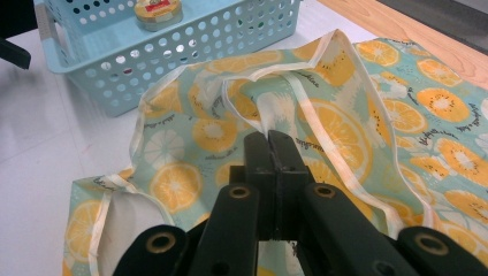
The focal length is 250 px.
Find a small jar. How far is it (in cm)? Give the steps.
Location: (158, 13)
Edges: (137, 16), (182, 16)
Span in the image = 182 − 137 = 45 px
Physical span ≈ 6.4 cm
Distance from the camera = focal length × physical span ÷ span in the image = 250 × 6.4 ÷ 45 = 35.6 cm
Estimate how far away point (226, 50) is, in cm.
30.5
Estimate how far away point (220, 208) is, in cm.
6.5
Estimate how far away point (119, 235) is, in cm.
21.9
